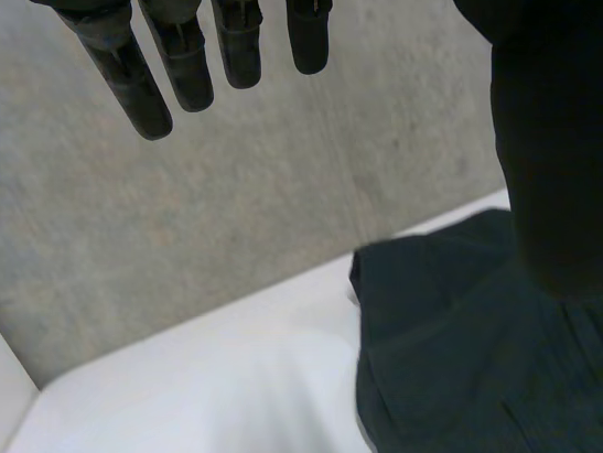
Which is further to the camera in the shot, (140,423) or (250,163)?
(250,163)

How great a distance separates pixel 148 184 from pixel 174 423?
0.339 meters

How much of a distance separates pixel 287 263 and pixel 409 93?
34.8 cm

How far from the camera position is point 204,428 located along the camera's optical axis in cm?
45.4

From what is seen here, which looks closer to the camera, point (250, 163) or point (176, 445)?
point (176, 445)

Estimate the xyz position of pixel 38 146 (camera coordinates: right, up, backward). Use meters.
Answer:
(-0.359, 0.110, -0.605)

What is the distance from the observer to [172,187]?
65.8 cm

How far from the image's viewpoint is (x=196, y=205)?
0.672 metres

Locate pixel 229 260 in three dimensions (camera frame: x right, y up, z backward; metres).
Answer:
(-0.115, -0.055, -0.705)

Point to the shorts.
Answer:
(497, 370)

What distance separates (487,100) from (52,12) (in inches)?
26.49

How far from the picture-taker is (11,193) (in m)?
0.612

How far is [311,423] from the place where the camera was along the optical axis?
1.364ft

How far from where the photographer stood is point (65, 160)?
617 millimetres

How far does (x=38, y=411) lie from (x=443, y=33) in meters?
0.829

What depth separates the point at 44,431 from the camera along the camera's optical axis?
1.808ft

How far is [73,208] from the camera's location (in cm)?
63.4
